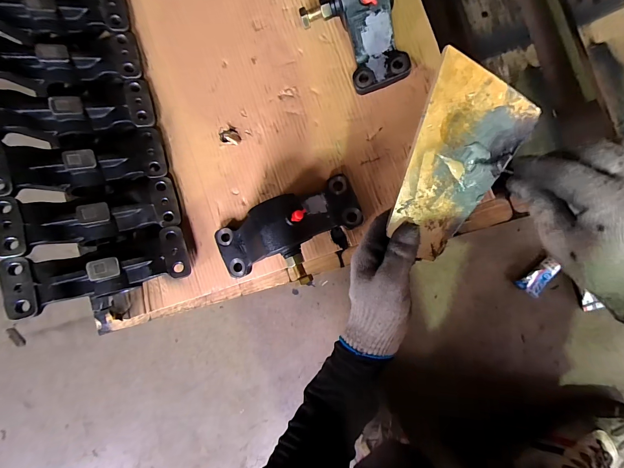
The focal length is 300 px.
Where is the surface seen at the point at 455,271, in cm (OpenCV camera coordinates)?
(26.0, 6.7, 53.7)

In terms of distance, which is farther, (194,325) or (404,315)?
(194,325)

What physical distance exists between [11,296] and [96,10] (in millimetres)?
455

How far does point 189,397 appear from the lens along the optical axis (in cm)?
63.5

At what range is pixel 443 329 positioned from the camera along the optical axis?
544mm

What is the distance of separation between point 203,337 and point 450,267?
516 mm

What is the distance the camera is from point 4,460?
741 millimetres

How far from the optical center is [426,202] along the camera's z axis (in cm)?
30.6

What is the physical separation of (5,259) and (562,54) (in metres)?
0.912

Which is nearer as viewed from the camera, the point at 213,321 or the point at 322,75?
the point at 322,75

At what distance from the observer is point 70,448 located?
2.260ft

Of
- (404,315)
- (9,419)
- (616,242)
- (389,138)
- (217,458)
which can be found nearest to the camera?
(616,242)

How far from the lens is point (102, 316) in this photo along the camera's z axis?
534 mm

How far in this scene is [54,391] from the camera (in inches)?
27.98

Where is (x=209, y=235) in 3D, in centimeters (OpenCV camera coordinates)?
(-16.8, 0.3, 48.8)

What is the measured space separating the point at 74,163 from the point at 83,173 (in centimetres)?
2.6

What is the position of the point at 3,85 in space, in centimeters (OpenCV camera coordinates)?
(-45.0, -21.8, 43.3)

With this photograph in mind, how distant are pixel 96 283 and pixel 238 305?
9.77 inches

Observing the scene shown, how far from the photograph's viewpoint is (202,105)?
19.02 inches

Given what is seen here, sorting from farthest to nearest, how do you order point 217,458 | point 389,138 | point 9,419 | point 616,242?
point 9,419 → point 217,458 → point 389,138 → point 616,242

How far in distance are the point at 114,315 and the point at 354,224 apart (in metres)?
0.441

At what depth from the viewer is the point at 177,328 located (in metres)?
0.637
